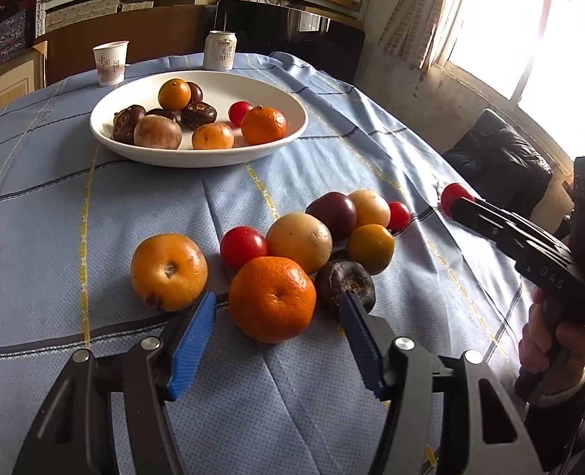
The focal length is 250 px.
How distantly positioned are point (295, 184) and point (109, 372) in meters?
0.215

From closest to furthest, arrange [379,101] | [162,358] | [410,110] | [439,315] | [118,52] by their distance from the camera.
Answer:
[162,358] < [439,315] < [118,52] < [410,110] < [379,101]

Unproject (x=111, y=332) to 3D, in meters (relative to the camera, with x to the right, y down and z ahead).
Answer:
(-0.104, 0.057, 0.111)

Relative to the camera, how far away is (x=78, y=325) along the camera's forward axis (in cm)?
10.4

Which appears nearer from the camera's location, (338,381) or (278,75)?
(338,381)

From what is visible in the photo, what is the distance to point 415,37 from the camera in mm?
949

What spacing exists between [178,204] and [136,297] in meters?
0.084

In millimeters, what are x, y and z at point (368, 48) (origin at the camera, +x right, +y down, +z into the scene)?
(543, -1278, 1291)

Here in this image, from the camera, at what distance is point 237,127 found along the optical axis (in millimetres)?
267

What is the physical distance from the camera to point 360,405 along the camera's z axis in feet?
0.394

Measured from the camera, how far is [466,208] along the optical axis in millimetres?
150

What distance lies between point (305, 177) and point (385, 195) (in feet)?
0.310

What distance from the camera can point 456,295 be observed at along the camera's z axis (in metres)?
0.203

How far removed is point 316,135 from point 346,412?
1.028ft

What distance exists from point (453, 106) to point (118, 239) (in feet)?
5.201

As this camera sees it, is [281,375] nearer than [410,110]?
Yes

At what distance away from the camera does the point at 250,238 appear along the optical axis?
0.152 m

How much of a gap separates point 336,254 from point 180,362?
14.3 cm

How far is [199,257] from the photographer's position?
0.132 m

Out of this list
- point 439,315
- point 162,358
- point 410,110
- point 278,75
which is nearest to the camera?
point 162,358

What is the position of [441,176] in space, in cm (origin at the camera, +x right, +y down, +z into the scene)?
(24.3, -9.7, 34.7)

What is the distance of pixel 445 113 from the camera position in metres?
1.125

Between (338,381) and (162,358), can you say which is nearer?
(162,358)
